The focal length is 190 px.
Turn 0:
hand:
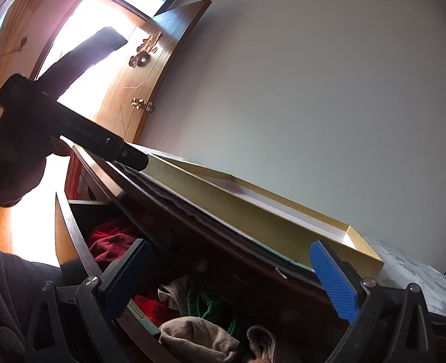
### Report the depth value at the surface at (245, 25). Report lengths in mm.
826

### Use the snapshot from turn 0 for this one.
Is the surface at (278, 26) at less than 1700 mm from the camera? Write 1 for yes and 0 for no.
1

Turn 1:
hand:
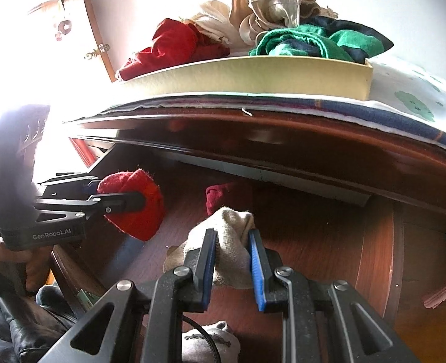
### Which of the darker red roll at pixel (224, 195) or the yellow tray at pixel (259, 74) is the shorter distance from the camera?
yellow tray

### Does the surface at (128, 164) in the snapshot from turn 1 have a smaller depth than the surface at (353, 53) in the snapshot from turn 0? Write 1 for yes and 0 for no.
1

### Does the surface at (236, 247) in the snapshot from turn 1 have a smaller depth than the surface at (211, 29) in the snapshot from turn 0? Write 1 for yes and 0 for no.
1

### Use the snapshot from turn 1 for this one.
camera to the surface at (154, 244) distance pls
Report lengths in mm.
251

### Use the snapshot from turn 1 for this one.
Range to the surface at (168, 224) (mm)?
269

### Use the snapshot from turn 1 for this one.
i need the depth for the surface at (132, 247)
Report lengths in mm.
255

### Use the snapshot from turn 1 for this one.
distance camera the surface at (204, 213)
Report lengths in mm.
268

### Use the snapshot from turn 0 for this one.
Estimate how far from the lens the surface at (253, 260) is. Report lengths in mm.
112

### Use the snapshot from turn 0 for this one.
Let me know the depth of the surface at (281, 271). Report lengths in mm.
104

